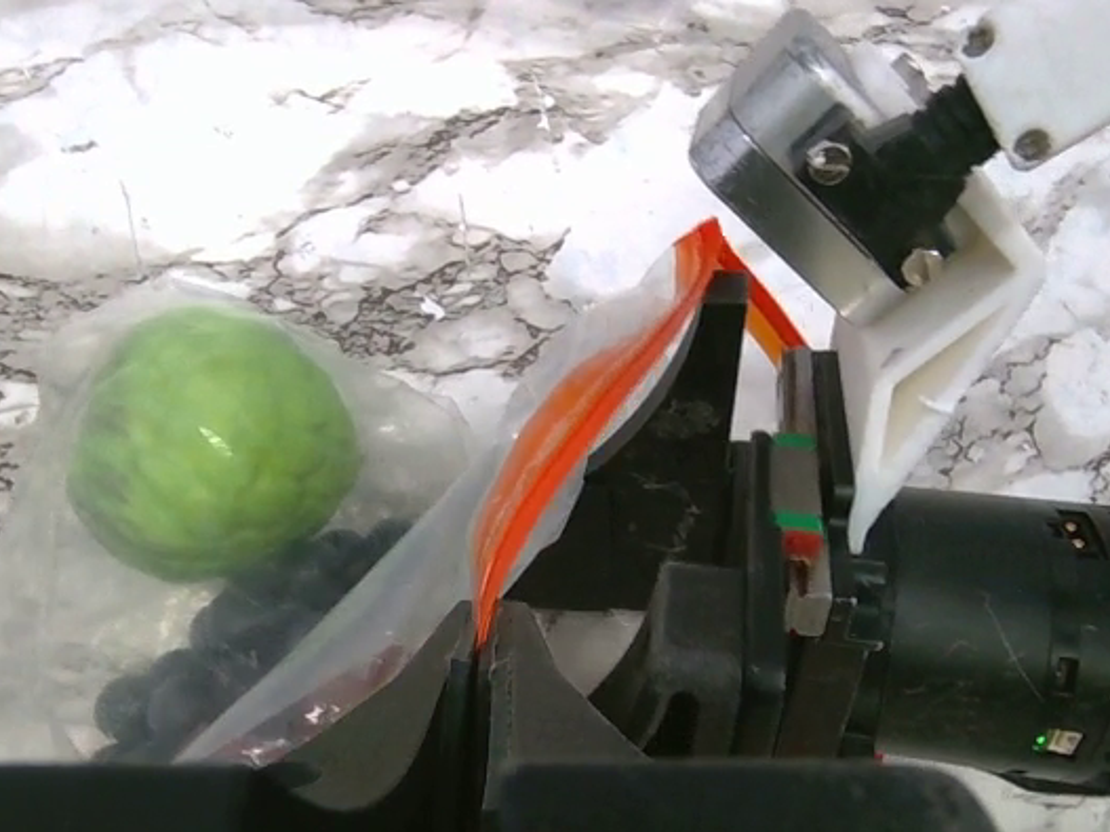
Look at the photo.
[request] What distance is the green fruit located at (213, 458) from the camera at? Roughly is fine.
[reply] about 0.20 m
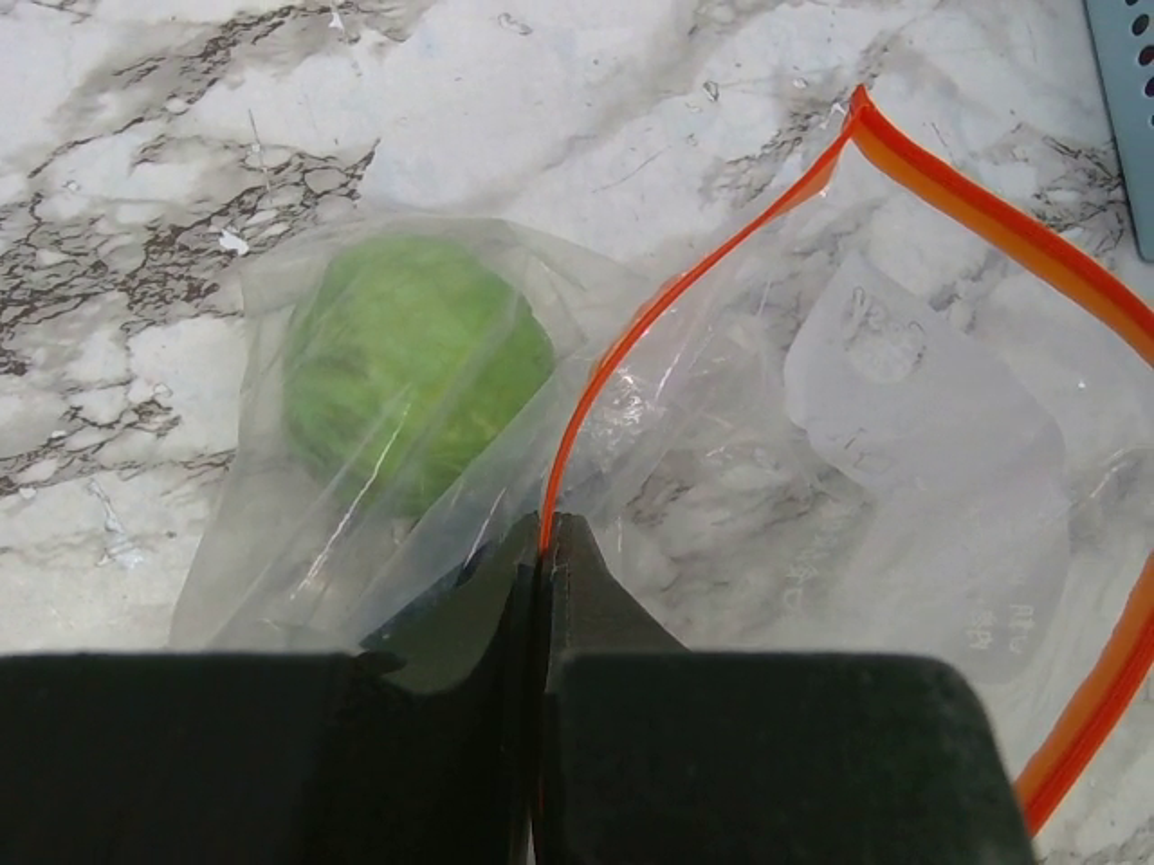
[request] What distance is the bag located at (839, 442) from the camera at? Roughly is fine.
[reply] about 0.27 m
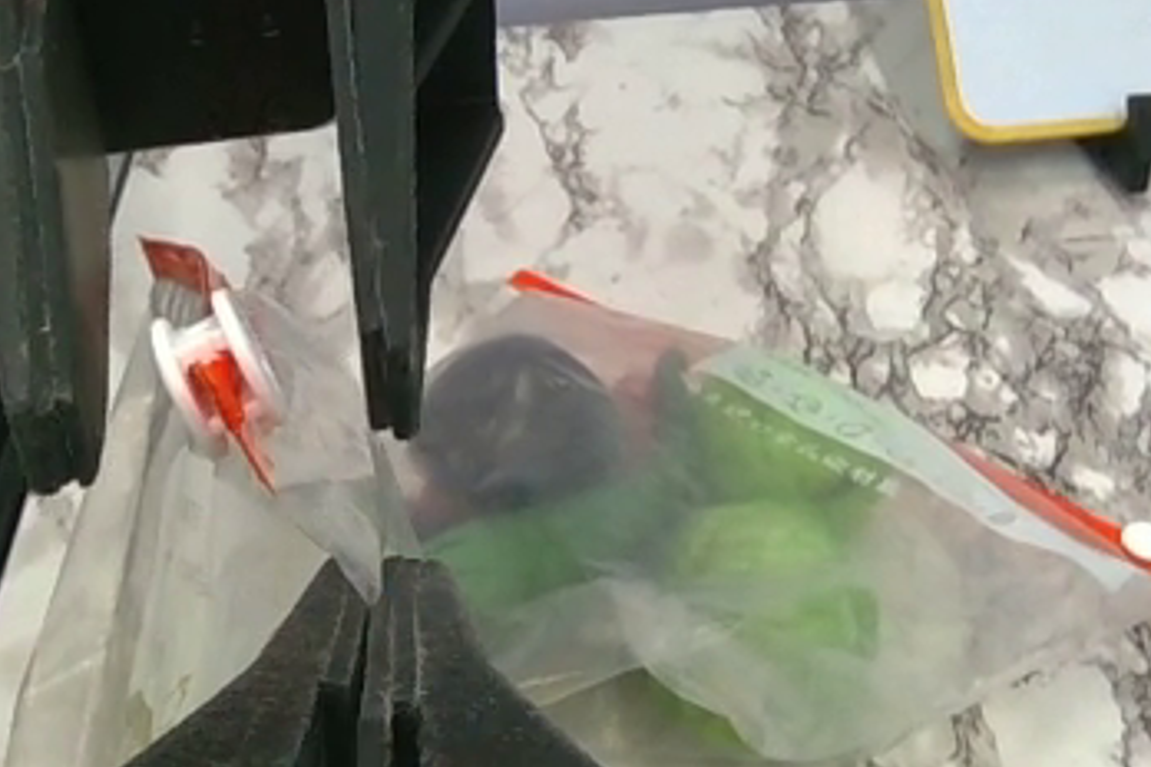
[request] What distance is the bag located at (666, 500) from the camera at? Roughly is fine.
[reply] about 0.38 m
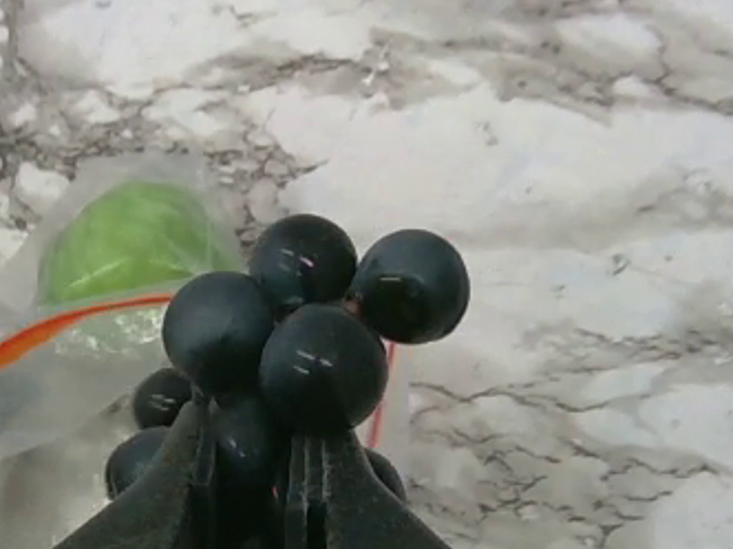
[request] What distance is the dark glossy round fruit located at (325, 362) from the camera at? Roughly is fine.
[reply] about 0.13 m
